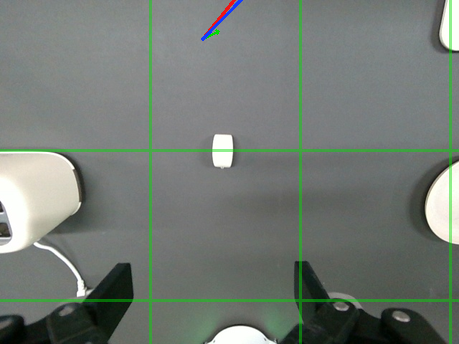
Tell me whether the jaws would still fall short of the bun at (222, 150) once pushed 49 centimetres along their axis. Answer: Nope
